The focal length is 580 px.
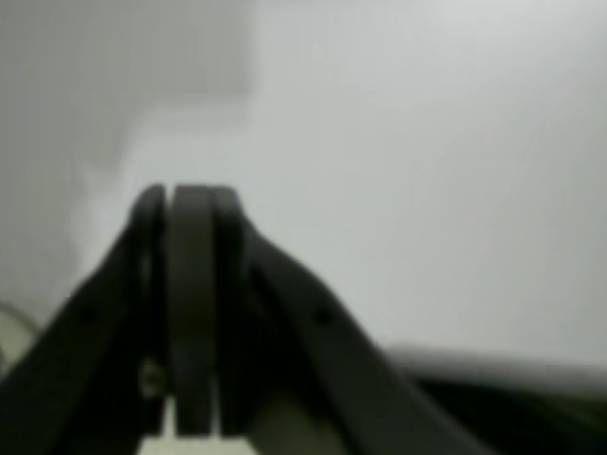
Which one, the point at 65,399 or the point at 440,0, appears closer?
the point at 65,399

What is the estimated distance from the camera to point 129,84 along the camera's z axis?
0.545 ft

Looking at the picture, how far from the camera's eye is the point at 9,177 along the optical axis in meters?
0.16

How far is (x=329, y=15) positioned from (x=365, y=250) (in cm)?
7.4

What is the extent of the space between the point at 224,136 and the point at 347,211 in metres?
0.05

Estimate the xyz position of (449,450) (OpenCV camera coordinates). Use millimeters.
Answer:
(15, 23, 63)

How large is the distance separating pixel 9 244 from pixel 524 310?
0.581ft

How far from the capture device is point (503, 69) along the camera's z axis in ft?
0.67

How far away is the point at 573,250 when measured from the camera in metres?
0.22

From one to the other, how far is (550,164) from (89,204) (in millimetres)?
153

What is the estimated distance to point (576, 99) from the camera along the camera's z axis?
8.40 inches

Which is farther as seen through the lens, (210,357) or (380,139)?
(380,139)

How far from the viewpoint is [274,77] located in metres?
0.18

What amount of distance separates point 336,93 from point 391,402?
132 millimetres

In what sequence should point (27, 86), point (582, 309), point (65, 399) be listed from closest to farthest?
point (65, 399) → point (27, 86) → point (582, 309)

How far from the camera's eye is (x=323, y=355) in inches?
2.96

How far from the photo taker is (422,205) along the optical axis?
201 millimetres

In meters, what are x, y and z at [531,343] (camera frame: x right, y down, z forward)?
(0.081, 0.043, 0.225)

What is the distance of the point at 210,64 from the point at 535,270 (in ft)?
0.44

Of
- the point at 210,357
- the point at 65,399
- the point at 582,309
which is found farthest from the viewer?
the point at 582,309

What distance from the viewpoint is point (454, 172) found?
203 millimetres

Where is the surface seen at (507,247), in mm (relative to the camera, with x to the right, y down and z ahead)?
(69, 8, 215)

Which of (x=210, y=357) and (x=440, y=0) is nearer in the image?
(x=210, y=357)
